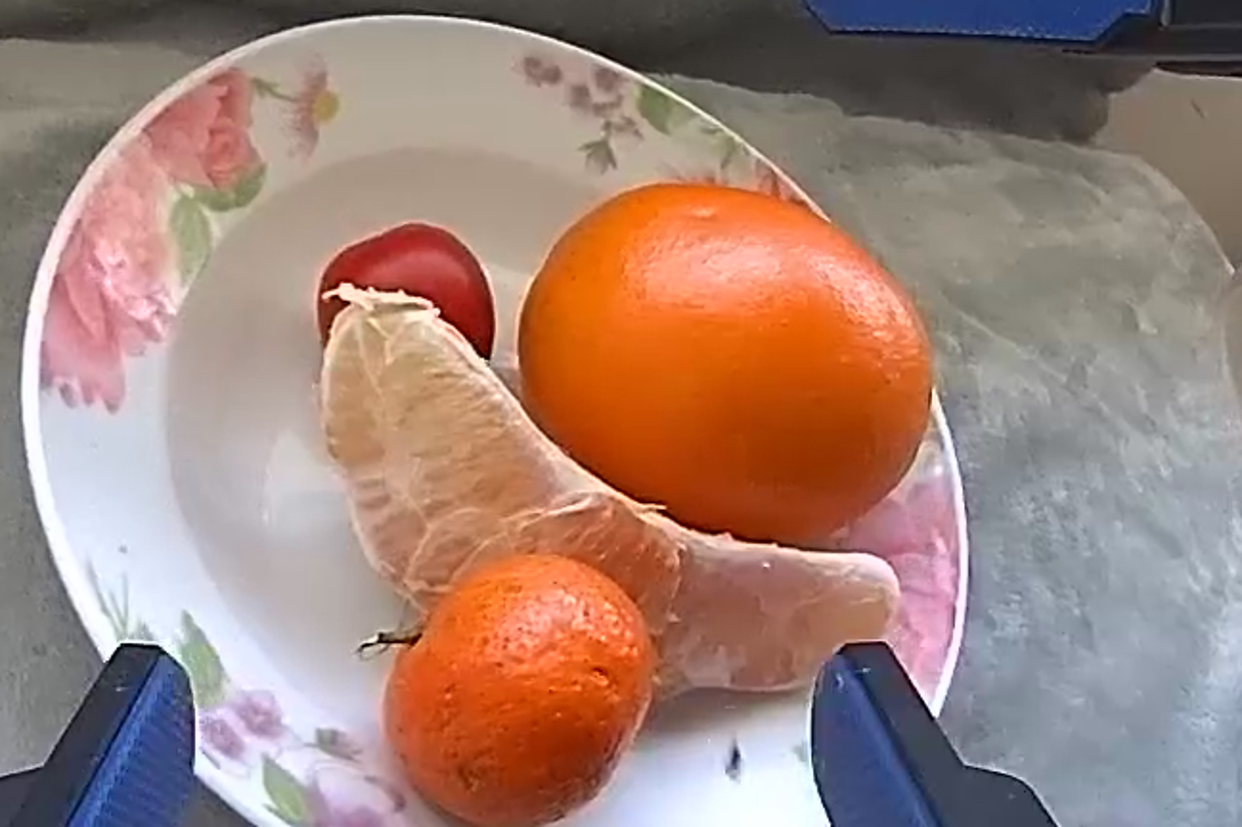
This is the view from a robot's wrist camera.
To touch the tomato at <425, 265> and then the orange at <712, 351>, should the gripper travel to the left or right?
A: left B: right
B
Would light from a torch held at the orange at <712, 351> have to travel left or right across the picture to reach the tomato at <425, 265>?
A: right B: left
B
